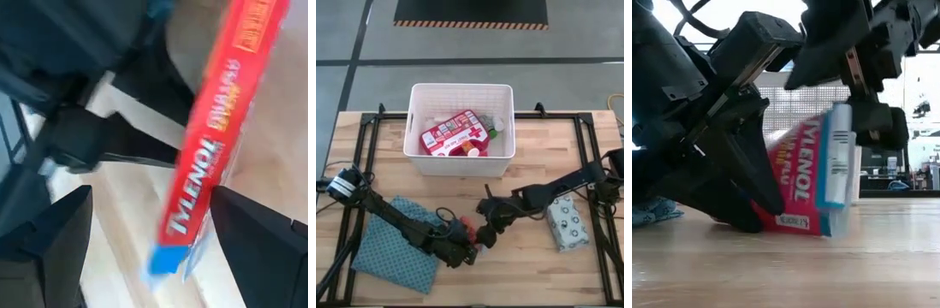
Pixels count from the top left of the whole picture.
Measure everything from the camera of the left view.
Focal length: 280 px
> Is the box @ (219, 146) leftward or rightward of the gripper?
I'd say right.
